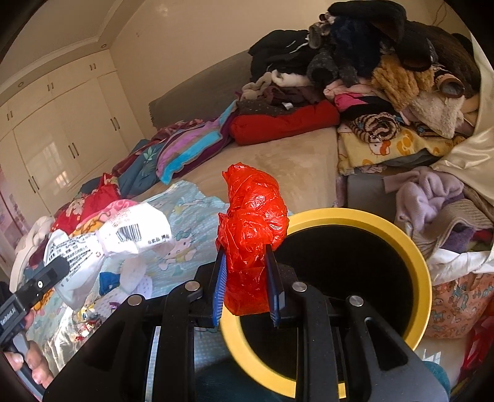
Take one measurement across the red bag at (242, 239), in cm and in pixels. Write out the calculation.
Real span: about 4.5 cm
Endpoints: (217, 237), (281, 243)
Span in the image = sqrt((281 - 217)^2 + (243 - 237)^2) = 64 px
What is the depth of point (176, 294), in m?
0.07
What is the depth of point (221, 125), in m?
0.93
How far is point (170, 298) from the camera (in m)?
0.07
